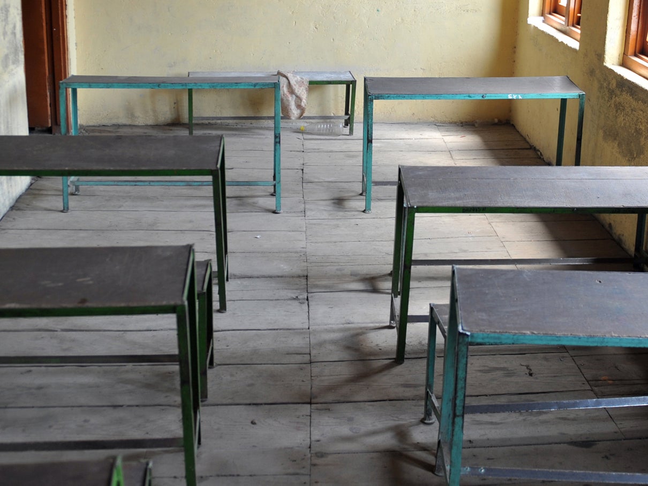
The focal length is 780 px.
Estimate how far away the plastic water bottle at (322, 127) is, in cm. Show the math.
Edge pixels: (299, 128), (345, 128)
True size ≈ 34.0 cm
Size in pixels = 345 - 299 = 46 px
Depth = focal length × true size / size in pixels = 780 × 34.0 / 46 = 576.5 cm
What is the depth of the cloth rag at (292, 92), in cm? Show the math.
Edge pixels: (292, 73), (297, 119)
True size ≈ 31.9 cm
Size in pixels = √((297 - 292)² + (119 - 73)²) = 46 px
Depth = focal length × true size / size in pixels = 780 × 31.9 / 46 = 540.9 cm
